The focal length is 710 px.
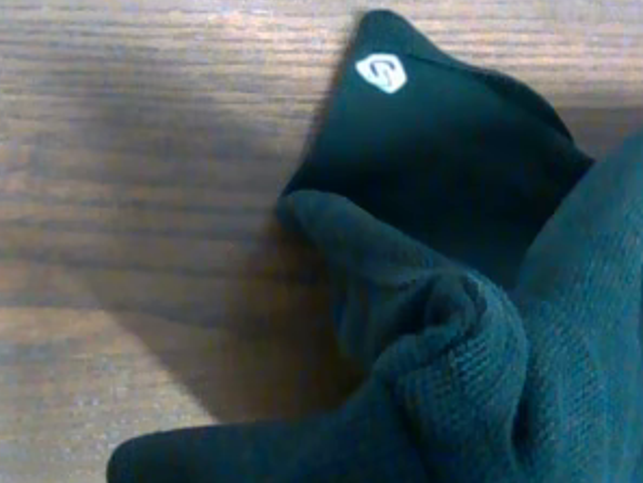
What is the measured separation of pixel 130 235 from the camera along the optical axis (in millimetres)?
247

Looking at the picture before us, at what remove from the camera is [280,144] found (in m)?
0.278

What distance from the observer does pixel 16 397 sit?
0.710 feet

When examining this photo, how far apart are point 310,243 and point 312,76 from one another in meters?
0.073

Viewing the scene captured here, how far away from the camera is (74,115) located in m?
0.255

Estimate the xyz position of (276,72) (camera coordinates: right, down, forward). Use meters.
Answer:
(-0.019, -0.068, 0.288)

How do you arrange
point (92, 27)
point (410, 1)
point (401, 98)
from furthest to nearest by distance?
point (410, 1) → point (401, 98) → point (92, 27)

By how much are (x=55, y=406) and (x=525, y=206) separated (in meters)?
0.194

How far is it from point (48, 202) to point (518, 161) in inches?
7.29

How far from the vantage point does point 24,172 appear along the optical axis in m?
0.242

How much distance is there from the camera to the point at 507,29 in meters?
0.333

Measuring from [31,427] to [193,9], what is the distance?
0.576 ft

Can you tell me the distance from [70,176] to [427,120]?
144 mm

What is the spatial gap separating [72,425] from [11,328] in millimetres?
39

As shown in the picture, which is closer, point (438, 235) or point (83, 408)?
point (83, 408)

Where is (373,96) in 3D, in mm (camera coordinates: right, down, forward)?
(20, -58, 295)

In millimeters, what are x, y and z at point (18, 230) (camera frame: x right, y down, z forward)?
(-106, -4, 235)

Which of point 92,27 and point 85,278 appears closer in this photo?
point 85,278

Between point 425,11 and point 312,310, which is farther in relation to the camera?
point 425,11

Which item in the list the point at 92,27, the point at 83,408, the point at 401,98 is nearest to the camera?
the point at 83,408

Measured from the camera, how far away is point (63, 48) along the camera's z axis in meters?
0.263

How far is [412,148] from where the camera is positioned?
290 mm

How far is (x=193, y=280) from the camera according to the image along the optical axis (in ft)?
0.817
